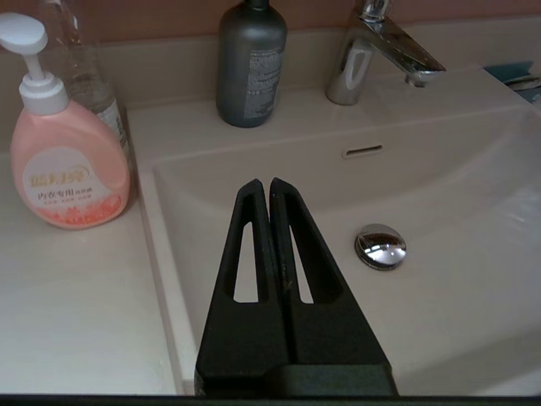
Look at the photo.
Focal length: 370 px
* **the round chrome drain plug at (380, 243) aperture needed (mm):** 64
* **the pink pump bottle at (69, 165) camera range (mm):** 383
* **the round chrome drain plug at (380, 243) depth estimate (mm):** 489
